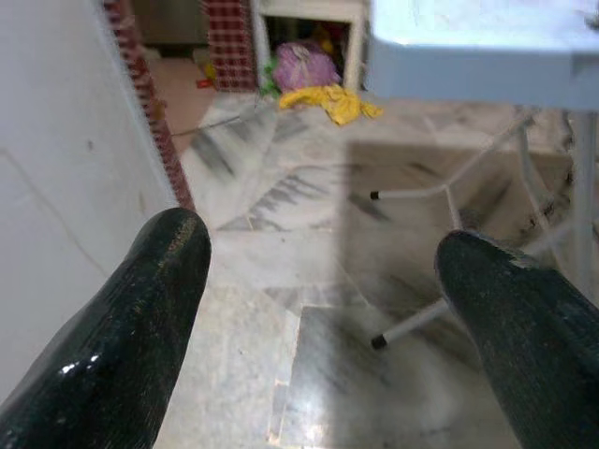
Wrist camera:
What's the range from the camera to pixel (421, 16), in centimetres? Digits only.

29.5

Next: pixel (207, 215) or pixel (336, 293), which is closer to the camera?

pixel (336, 293)

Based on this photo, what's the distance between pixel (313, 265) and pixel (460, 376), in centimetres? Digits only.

43.3

